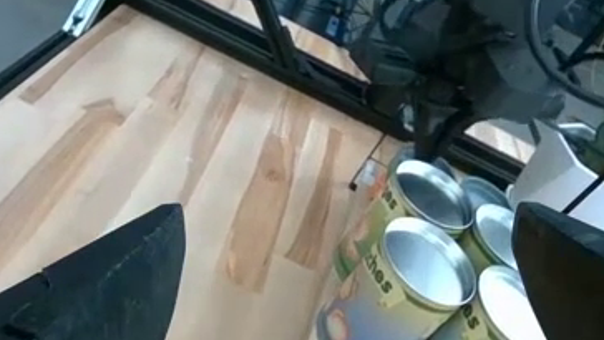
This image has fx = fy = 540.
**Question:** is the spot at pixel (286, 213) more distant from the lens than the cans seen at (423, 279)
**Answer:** Yes

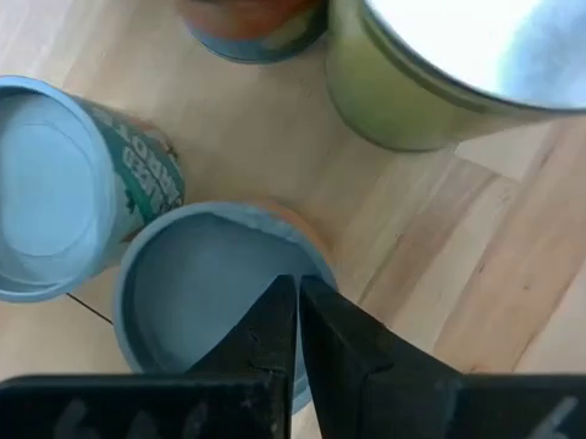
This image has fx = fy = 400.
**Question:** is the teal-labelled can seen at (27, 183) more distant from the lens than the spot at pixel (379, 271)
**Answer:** No

